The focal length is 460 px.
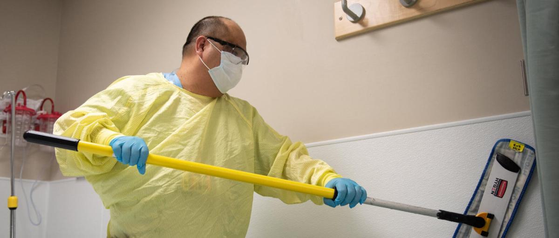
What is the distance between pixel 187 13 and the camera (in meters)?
2.36

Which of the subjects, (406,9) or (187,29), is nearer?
(406,9)

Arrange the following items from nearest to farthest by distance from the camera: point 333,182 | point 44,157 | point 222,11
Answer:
point 333,182 → point 222,11 → point 44,157

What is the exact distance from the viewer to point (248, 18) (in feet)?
6.97

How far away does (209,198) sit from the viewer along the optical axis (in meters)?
1.42

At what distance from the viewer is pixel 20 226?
2.50 m

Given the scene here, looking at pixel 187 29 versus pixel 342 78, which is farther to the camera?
pixel 187 29

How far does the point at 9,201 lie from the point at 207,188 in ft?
4.39

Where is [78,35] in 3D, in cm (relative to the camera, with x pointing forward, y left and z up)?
(282, 124, 51)

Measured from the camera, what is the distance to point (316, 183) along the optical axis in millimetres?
1446

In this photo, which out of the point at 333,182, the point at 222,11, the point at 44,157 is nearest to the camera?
the point at 333,182

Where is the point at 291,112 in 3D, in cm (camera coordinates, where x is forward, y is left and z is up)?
(189, -5, 3)

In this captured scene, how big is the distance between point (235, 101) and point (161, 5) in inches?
42.2

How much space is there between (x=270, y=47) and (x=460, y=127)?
0.89 meters

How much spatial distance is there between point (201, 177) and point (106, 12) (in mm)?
1741

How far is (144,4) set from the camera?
2.57m

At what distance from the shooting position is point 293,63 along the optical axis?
6.34ft

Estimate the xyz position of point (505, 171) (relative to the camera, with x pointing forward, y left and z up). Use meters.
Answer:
(1.41, -0.70, -0.16)

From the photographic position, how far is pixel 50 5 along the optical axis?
115 inches

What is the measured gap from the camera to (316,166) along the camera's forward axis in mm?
1505

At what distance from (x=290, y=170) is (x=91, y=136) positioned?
65 cm

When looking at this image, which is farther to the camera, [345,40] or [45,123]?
[45,123]

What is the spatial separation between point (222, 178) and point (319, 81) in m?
0.63
